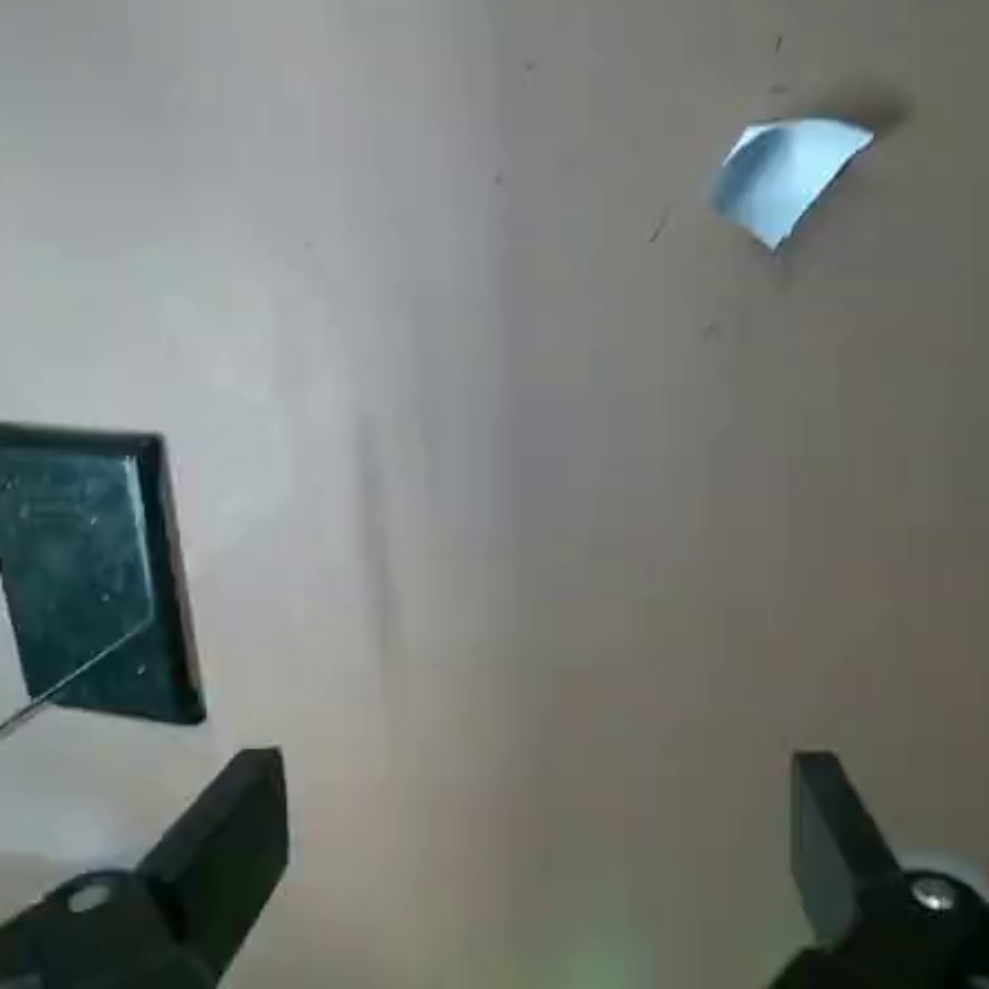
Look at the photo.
**Question:** What depth does the camera see the paper at (778, 165) at? No need to be exact. Spell it out.
**Answer:** forty-one centimetres

**Question:** What is the two-direction offset between the gripper axis and the paper at (778, 165)? No need to be exact. Spell it out.
**Answer:** ten centimetres right, sixteen centimetres up

